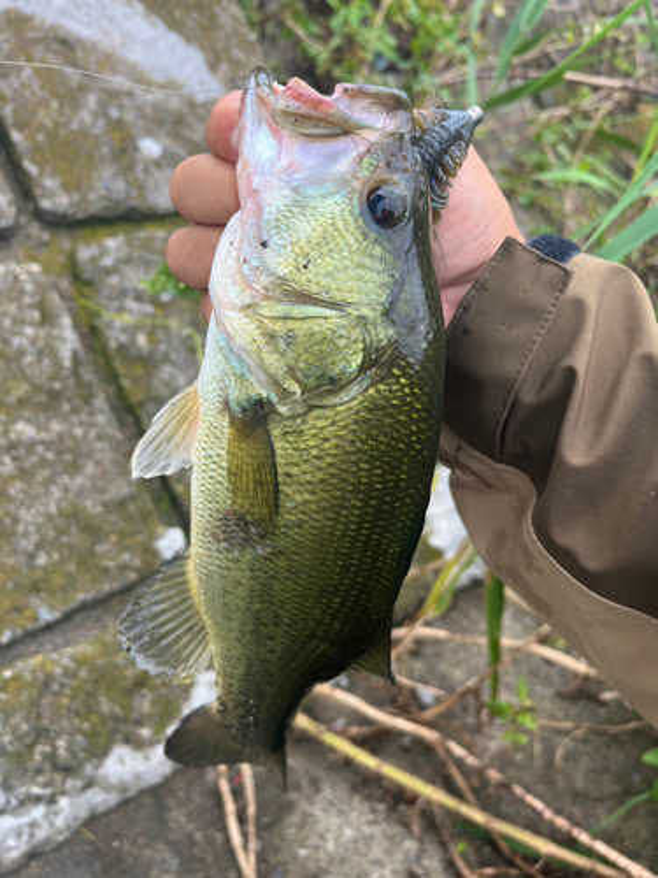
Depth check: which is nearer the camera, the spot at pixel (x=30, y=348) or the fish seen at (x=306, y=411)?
The fish seen at (x=306, y=411).
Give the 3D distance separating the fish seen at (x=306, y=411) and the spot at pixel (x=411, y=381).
4.8 cm.
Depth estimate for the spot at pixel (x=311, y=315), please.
32.8 cm.
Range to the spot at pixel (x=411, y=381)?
32.6 cm.
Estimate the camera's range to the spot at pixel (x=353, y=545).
33.6 cm.
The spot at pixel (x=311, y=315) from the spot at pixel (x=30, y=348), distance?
23.4 cm.
